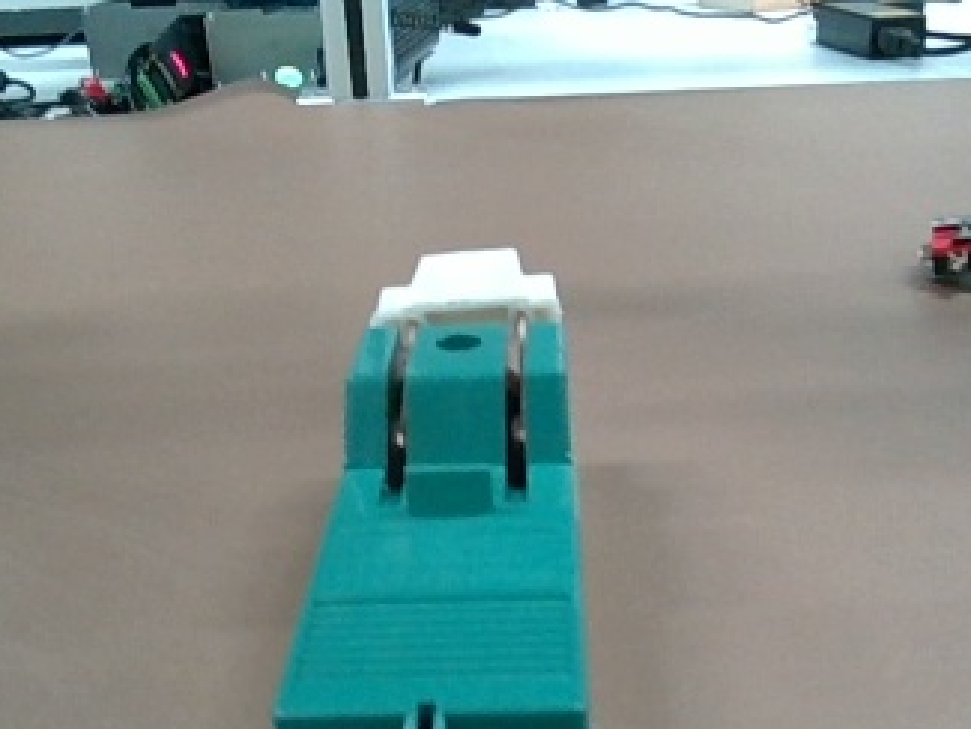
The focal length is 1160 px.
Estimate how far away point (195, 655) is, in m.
0.217
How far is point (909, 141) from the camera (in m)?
0.573
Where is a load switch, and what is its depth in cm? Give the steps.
Pixel: (440, 607)
Endpoints: (314, 569), (579, 554)
Apparent size = sqrt((579 - 314)^2 + (569 - 554)^2) = 265 px
True size ≈ 4.2 cm
Depth = focal length * true size / apparent size = 1160 * 4.2 / 265 = 18.4 cm
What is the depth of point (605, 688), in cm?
20.4
